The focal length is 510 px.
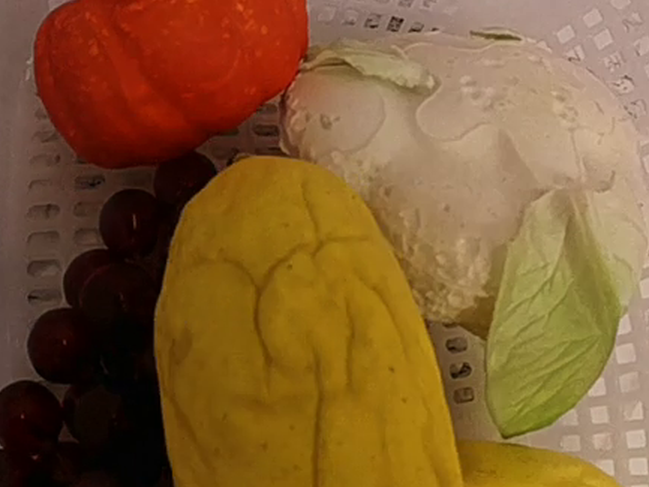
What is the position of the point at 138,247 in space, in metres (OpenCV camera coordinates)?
(-0.051, 0.001, 0.132)

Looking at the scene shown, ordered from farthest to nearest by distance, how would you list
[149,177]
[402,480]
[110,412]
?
[149,177]
[110,412]
[402,480]

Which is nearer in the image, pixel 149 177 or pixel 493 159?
pixel 493 159

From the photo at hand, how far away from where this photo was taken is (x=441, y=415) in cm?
8.2

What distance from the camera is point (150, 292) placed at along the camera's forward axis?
0.116 metres

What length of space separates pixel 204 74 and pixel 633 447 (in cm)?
18.4

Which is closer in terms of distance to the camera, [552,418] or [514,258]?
[514,258]

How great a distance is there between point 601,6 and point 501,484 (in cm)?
17.4

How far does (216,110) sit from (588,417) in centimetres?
16.9

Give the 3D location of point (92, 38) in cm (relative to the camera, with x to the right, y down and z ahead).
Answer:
(-5.2, -4.9, 10.2)

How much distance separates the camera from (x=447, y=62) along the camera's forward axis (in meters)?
0.132

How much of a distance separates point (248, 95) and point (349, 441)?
0.281 feet

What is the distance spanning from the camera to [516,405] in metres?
0.120

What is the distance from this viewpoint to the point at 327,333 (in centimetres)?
7.8

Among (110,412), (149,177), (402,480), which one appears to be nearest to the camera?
(402,480)

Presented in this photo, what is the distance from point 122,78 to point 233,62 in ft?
0.085

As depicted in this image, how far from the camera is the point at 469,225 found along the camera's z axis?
0.354 ft

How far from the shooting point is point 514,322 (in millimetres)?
108

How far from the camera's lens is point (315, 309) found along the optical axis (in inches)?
3.11

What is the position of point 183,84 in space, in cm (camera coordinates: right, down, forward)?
(-3.2, -3.7, 11.0)

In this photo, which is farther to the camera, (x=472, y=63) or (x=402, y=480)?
(x=472, y=63)

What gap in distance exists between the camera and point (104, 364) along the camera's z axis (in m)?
0.113

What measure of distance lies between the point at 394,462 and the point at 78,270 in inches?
3.85
